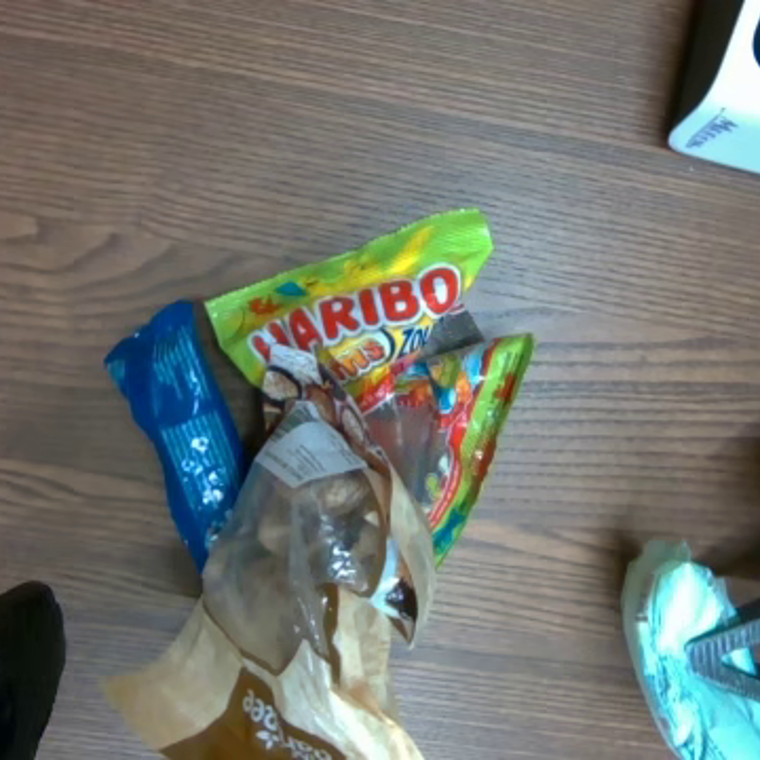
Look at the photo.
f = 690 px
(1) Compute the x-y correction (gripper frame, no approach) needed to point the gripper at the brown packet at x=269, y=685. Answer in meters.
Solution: Left by 0.058 meters; down by 0.157 meters
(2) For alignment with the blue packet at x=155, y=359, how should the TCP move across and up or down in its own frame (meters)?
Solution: Left by 0.115 meters; down by 0.053 meters
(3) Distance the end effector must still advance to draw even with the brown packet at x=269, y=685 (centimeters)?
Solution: 12.2 centimeters
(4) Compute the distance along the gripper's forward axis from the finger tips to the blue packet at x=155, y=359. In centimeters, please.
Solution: 20.7 centimeters
